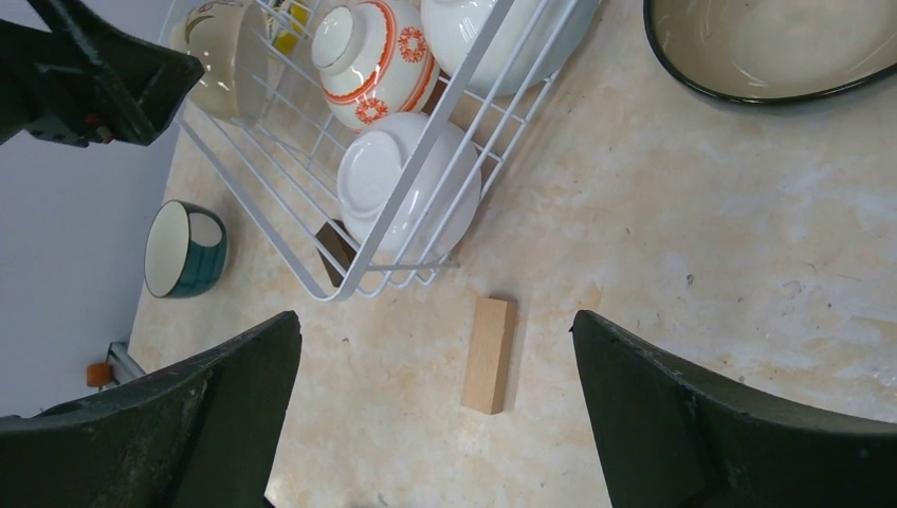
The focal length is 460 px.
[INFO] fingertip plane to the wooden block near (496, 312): 8.8cm
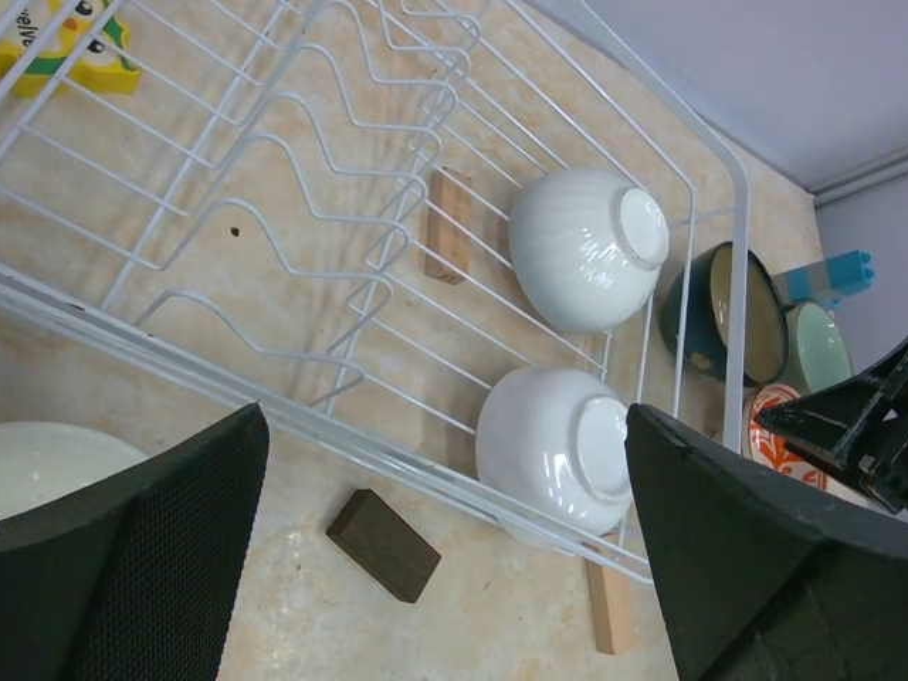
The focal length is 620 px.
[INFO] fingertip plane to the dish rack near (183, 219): 16.5cm
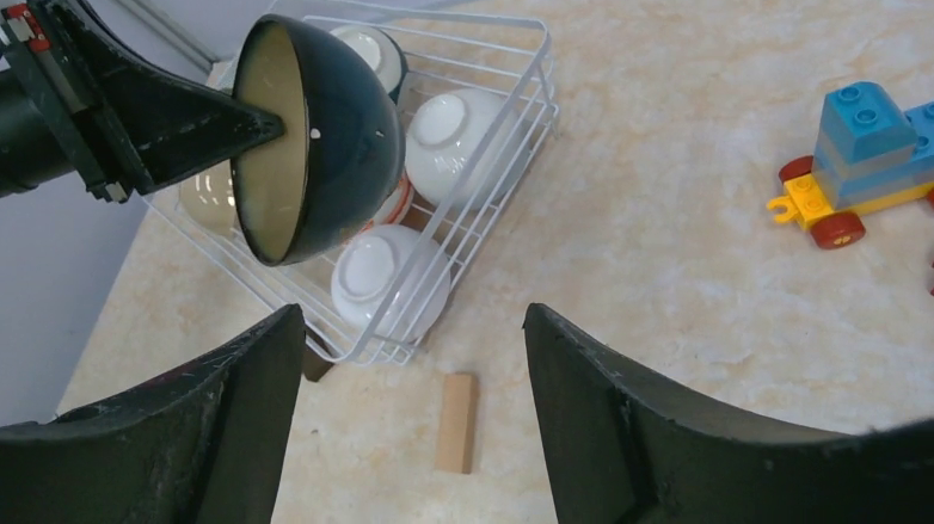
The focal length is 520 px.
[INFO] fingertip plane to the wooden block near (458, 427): 7.0cm
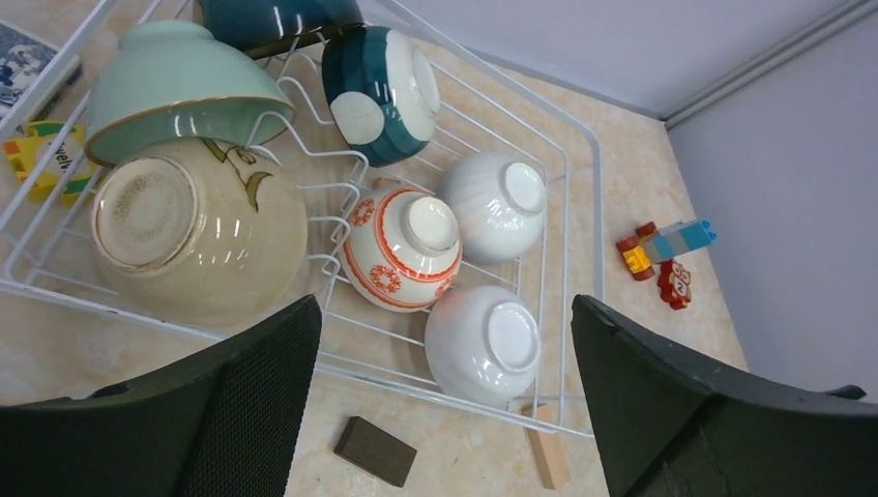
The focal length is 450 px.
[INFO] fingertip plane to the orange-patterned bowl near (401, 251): 13.8cm
